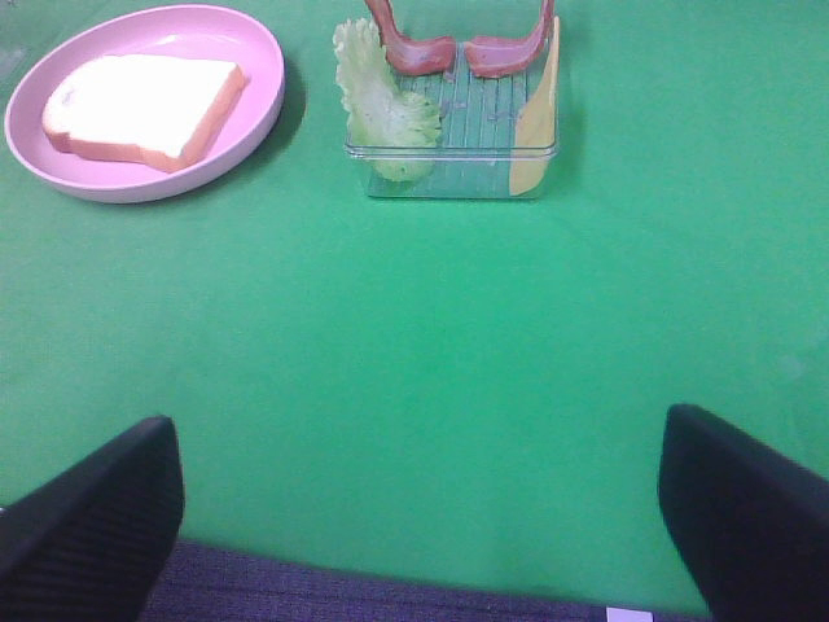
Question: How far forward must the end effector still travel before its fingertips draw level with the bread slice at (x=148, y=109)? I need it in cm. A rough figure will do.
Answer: 38

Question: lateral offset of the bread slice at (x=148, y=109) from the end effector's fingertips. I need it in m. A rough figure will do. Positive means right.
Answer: -0.18

